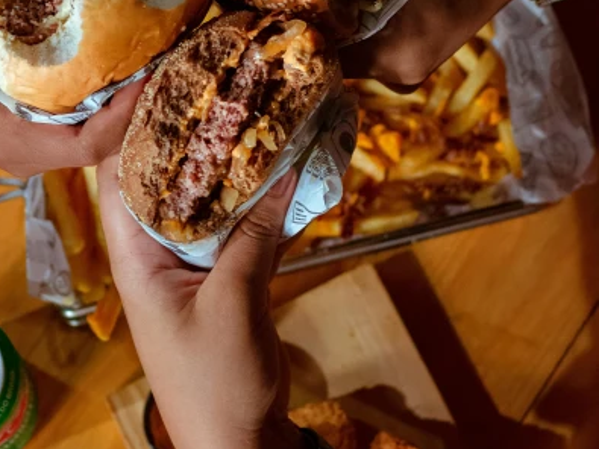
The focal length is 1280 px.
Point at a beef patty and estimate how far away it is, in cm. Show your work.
Pixel: (217, 137)
Edge pixels: (173, 217), (260, 49)
Span in the image = √((260 - 173)² + (217 - 49)²) = 189 px
True span ≈ 7.7 cm
Distance from the camera = focal length × true span / span in the image = 1280 × 7.7 / 189 = 52.1 cm
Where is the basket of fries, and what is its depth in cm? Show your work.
Pixel: (463, 143)
Edge pixels: (284, 267), (572, 64)
Span in the image = √((572 - 284)² + (267 - 64)²) = 352 px
True span ≈ 19.4 cm
Distance from the camera = focal length × true span / span in the image = 1280 × 19.4 / 352 = 70.5 cm
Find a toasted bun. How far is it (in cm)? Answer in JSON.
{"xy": [87, 8], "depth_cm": 50.7}
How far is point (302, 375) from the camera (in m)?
0.69
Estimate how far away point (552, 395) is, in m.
0.68
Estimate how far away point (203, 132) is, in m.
0.52
